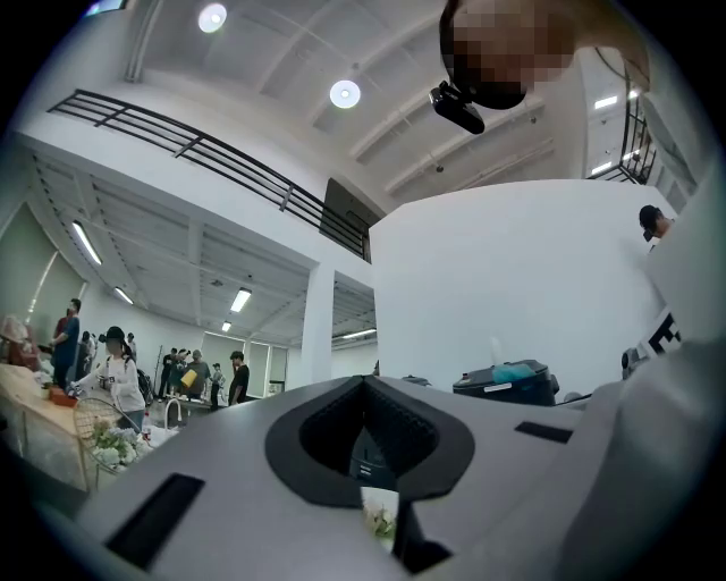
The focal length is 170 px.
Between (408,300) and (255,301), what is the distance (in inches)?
126.90

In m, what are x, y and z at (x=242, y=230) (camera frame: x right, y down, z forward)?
(-1.194, -0.612, 1.443)

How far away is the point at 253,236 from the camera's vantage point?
153.0 centimetres

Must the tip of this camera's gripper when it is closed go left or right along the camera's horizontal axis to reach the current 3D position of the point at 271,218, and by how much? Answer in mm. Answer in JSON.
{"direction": "left", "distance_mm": 1014}

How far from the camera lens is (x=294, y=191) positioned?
2.422 m

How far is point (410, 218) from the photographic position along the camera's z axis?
263.6 cm

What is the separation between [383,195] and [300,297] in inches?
156.69

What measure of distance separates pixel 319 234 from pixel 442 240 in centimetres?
163.8

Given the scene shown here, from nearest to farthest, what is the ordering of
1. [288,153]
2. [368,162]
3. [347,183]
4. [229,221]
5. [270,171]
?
[229,221], [270,171], [288,153], [347,183], [368,162]

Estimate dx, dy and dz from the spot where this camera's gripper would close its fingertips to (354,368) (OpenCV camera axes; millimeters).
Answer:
(-310, 2642, 5707)

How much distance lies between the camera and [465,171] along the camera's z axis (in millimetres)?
4529

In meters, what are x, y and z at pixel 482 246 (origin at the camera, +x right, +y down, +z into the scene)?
(1.386, -0.532, 1.723)

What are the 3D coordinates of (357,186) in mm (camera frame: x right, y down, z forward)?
(-121, -2524, 3704)

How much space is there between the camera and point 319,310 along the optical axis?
1752 millimetres

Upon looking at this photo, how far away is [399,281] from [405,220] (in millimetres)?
1111

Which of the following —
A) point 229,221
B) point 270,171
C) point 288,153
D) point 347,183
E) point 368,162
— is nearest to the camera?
point 229,221

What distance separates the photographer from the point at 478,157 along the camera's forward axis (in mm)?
4015

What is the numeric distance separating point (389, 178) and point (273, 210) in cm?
466.8

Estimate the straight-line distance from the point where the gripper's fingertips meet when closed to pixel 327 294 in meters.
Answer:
1.845

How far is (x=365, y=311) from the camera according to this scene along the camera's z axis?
423.5 centimetres

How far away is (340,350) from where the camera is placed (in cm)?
651.0

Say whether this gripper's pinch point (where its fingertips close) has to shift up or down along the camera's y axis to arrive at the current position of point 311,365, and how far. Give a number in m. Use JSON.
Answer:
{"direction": "down", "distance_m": 0.619}

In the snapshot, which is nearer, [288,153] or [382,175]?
[288,153]

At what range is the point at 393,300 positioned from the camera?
7.732ft

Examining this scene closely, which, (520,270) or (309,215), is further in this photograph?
(309,215)

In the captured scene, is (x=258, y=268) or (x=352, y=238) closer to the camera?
(x=258, y=268)

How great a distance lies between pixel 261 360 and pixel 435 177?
8964 millimetres
